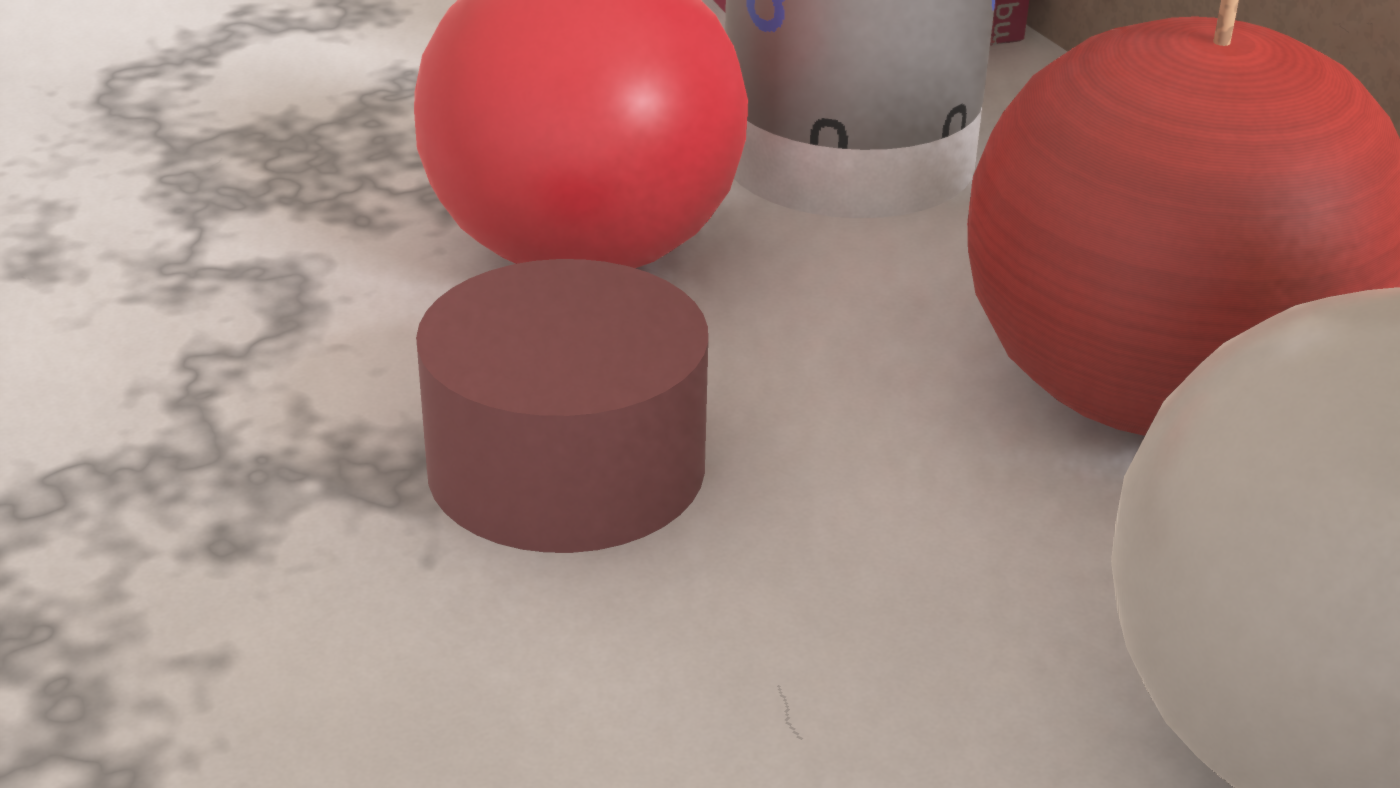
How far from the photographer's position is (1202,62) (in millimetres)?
269

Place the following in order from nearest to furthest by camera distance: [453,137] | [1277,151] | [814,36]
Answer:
[1277,151] < [453,137] < [814,36]

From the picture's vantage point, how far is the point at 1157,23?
0.930 ft

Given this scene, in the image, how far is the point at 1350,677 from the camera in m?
0.19

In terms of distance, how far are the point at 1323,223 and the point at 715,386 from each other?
102 millimetres

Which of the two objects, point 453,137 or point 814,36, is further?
point 814,36

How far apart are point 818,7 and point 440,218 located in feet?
0.28

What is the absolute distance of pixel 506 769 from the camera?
0.771ft

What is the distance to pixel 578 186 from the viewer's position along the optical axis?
0.31 m

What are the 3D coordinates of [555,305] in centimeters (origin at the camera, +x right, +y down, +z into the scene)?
(-2.2, -1.4, 28.2)

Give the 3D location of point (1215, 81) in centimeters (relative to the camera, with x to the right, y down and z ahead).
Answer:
(7.5, -4.6, 26.5)

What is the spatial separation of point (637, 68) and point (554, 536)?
0.08 metres

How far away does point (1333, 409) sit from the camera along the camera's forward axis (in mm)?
197

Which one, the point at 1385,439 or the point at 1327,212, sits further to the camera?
the point at 1327,212

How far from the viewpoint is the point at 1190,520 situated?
0.20 meters

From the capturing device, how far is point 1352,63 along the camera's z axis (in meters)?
0.35

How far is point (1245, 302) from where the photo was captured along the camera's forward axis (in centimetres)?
26.0

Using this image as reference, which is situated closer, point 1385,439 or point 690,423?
point 1385,439

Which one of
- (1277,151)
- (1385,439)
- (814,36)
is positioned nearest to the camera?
(1385,439)

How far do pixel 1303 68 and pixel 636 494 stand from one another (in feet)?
0.39

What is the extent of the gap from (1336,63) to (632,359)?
4.64 inches

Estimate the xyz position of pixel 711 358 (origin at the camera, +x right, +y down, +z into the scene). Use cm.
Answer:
(0.2, -0.6, 31.6)

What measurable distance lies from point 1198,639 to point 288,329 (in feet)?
0.58
